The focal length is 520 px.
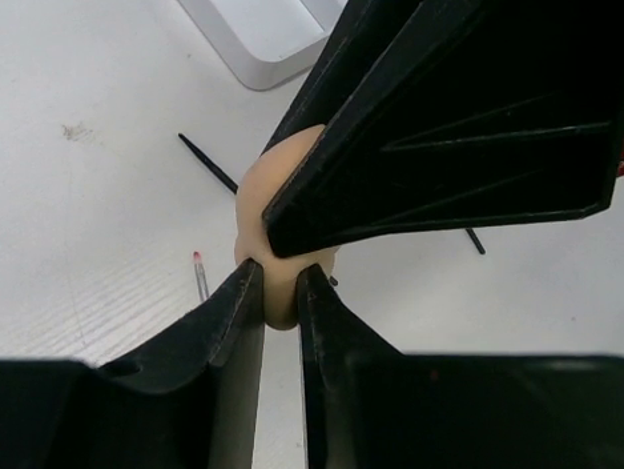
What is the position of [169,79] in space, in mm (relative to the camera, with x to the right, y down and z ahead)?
(-109, -118, 390)

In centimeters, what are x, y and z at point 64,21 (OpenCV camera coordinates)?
(-18.6, -15.9, 37.7)

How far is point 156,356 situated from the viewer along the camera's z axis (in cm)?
8.0

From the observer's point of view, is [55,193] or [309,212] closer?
[309,212]

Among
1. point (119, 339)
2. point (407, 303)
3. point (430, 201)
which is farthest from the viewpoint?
point (407, 303)

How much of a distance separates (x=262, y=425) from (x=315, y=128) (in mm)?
264

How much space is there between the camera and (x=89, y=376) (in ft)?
0.12

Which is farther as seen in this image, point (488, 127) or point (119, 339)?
point (119, 339)

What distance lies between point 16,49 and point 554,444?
0.42 m

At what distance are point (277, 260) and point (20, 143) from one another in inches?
11.44

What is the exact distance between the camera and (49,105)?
357mm

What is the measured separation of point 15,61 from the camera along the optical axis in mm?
359

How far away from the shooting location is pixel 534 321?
42.6cm

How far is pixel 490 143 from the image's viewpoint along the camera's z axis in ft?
0.37

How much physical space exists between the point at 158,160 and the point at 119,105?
5.1cm

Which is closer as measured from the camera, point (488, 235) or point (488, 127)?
point (488, 127)

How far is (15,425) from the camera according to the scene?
3.1 cm

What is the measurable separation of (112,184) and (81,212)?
0.092ft

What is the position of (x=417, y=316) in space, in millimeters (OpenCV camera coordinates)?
(79, 61, 397)

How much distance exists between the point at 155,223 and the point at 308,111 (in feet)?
0.83

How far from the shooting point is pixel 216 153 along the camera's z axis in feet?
1.26

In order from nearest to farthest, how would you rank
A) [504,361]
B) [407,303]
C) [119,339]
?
[504,361], [119,339], [407,303]

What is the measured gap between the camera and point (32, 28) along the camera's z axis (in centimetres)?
36.9
